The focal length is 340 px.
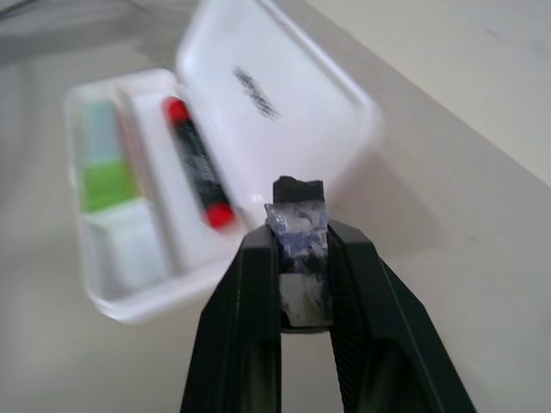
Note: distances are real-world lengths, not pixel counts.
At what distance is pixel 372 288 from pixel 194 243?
0.502ft

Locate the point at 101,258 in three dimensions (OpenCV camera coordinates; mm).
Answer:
(-100, 31, 197)

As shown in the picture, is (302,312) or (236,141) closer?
(302,312)

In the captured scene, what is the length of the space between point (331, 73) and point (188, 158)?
0.113m

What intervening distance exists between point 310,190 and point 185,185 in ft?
0.512

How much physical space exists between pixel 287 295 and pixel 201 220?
143mm

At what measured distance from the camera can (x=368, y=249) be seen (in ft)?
0.243

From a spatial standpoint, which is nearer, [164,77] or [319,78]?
[319,78]

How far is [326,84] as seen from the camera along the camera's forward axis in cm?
17.7

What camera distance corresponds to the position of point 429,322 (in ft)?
0.204

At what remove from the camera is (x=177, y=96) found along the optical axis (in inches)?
11.29

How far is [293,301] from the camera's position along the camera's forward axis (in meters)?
0.079

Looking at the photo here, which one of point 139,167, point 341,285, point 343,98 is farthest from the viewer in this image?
point 139,167

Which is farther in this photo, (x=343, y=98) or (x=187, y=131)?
(x=187, y=131)

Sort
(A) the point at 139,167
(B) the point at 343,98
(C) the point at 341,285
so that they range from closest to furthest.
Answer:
1. (C) the point at 341,285
2. (B) the point at 343,98
3. (A) the point at 139,167

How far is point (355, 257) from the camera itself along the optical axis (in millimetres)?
72

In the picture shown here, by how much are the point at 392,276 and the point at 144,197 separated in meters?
0.180

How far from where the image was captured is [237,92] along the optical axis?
239 mm

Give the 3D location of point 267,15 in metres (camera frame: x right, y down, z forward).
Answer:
(-0.002, -0.121, 0.213)

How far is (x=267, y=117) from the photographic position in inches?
8.41

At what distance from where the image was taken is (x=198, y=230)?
0.210 metres

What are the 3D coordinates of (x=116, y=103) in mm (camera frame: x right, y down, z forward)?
(-125, -83, 272)

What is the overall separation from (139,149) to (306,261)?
210 mm
